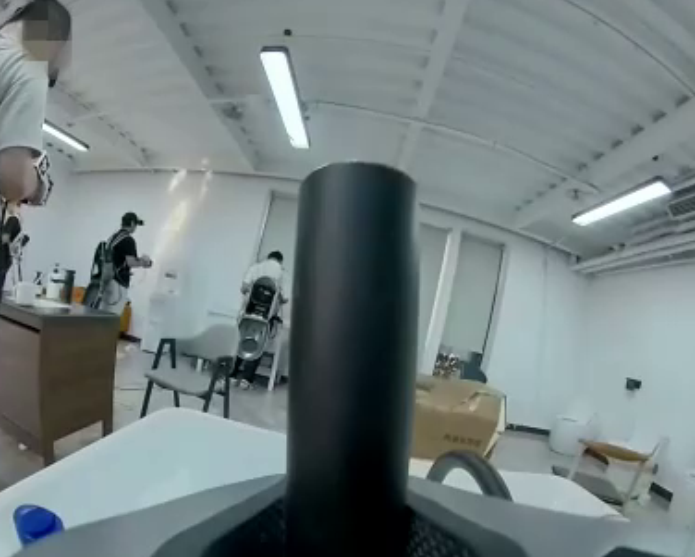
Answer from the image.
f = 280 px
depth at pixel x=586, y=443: 0.97 m
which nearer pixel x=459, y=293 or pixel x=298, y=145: pixel x=298, y=145
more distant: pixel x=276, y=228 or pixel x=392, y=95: pixel x=276, y=228
